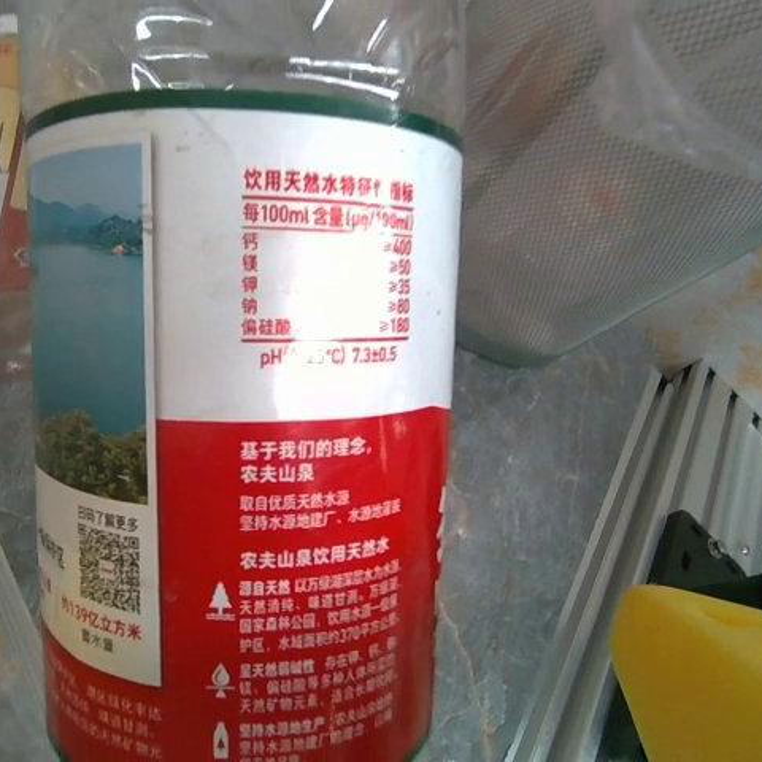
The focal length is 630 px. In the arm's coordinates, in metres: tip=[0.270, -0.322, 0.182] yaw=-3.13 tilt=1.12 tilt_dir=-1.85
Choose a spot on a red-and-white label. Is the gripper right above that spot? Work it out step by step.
Red-and-white label: pixel (240, 604)
Going straight down, the gripper lands at: (301, 613)
Gap right in the picture ≈ -0.017 m
Gap up in the picture ≈ -0.005 m
Picture right, in the arm's axes = (cos(yaw), sin(yaw)) = (cos(-3.13), sin(-3.13)) = (-1.000, -0.012)
Picture up, in the arm's axes = (-sin(yaw), cos(yaw)) = (0.012, -1.000)
Move = gap right * picture right + gap up * picture up = -0.017 * (-1.000, -0.012) + (-0.005) * (0.012, -1.000) = (0.017, 0.005) m
Goal = tip + move = (0.270, -0.322) + (0.017, 0.005) = (0.287, -0.317) m
Length of the move = sqrt(0.017^2 + 0.005^2) = 0.018 m
Lined up (within 0.02 m)? 0.018 < 0.02, so yes
